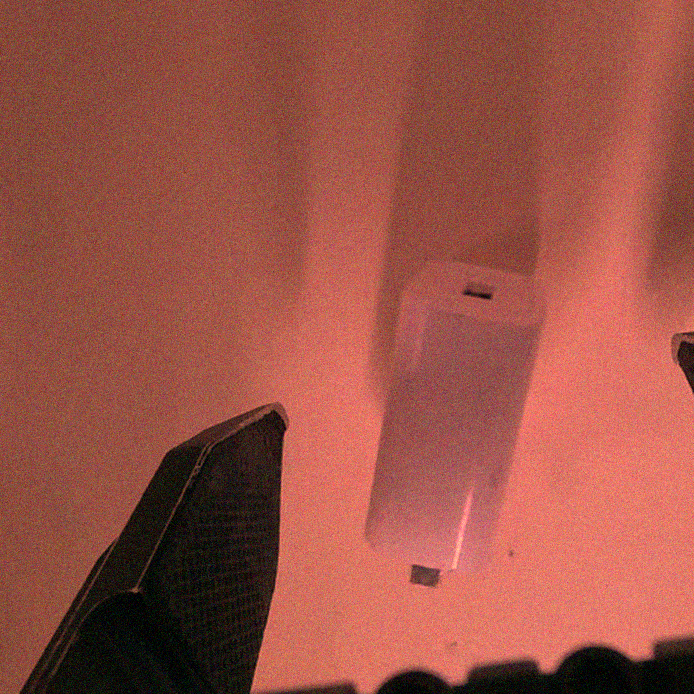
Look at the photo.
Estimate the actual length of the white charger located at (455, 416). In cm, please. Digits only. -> 5.2
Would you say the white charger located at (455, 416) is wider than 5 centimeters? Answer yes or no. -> No.
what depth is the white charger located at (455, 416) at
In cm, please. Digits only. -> 9.7
